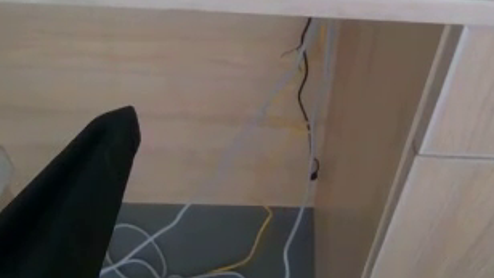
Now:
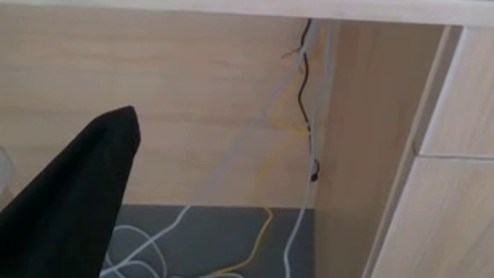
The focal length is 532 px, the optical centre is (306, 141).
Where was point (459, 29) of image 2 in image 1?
[459, 28]
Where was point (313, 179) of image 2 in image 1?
[313, 177]
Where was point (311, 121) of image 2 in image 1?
[311, 120]
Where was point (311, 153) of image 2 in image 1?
[311, 152]
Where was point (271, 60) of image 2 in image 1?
[271, 58]
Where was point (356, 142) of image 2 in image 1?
[356, 141]
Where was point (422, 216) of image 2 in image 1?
[422, 215]
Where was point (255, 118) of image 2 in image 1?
[255, 116]
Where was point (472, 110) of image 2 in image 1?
[472, 109]
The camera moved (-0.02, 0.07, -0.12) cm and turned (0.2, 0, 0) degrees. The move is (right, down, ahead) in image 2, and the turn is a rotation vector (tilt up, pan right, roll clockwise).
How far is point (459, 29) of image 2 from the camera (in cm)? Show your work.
Match in image 1: (459, 28)
Lens distortion: small
Corrected for the turn = (459, 28) rotated by (-0.2, 0, 0) degrees = (459, 30)
Shift in y = 30 - 29 = 1 px, too small to triangulate
Estimated depth ≈ 33.7 cm
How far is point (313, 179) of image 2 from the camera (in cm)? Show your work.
Match in image 1: (313, 177)
Lens distortion: small
Corrected for the turn = (313, 177) rotated by (-0.2, 0, 0) degrees = (313, 179)
Shift in x = 313 - 313 = 0 px, too small to triangulate
Estimated depth ≈ 122.9 cm
